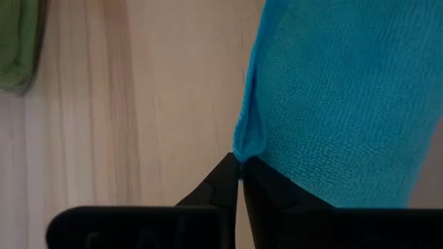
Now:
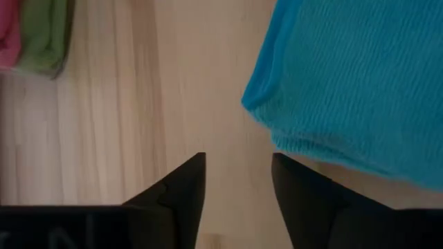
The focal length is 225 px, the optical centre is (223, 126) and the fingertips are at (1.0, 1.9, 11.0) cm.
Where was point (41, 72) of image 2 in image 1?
[7, 90]
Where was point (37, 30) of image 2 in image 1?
[4, 43]
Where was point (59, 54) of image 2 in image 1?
[28, 70]
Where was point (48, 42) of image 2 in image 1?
[16, 56]
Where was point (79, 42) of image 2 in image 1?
[50, 58]
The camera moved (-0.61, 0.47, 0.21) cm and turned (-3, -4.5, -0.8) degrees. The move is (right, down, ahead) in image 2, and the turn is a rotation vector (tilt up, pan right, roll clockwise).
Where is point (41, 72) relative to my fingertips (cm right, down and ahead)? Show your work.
Same point in image 1: (7, 90)
Lens distortion: small
With the camera's turn undone = (7, 90) rotated by (3, 4.5, 0.8) degrees = (37, 78)
Shift in y = 78 − 72 = 6 px, too small to triangulate
Depth ≈ 23.8 cm
Right of the camera ≈ -19.5 cm
Down from the camera ≈ -5.8 cm
From the fingertips = (right, down, depth) − fingertips = (-19.5, -5.8, 23.8) − (1.0, 1.9, 11.0) = (-20.5, -7.7, 12.8) cm
If I closed now, would that point be between the fingertips? no
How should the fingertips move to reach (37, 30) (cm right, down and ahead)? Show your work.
Same point in image 1: (4, 43)
Lens distortion: small
With the camera's turn undone = (4, 43) rotated by (3, 4.5, 0.8) degrees = (33, 33)
Shift in x = 33 − 37 = -4 px, too small to triangulate
Depth ≈ 21.6 cm
Right of the camera ≈ -18.2 cm
Down from the camera ≈ -9.4 cm
From the fingertips = (right, down, depth) − fingertips = (-18.2, -9.4, 21.6) − (1.0, 1.9, 11.0) = (-19.2, -11.3, 10.6) cm
If I closed now, would that point be between the fingertips? no
